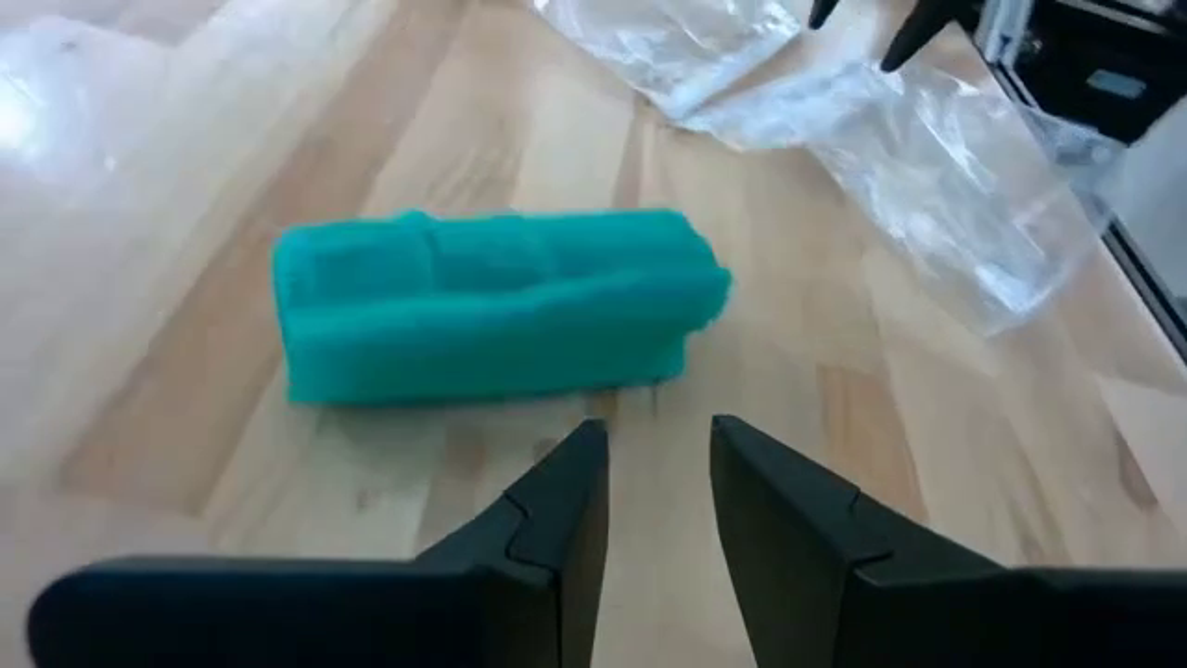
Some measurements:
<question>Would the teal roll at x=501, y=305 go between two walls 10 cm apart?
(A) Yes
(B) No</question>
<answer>A</answer>
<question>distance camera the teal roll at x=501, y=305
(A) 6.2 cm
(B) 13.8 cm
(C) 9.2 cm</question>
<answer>B</answer>
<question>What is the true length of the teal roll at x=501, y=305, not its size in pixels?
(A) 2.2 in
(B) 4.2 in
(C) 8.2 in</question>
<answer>B</answer>
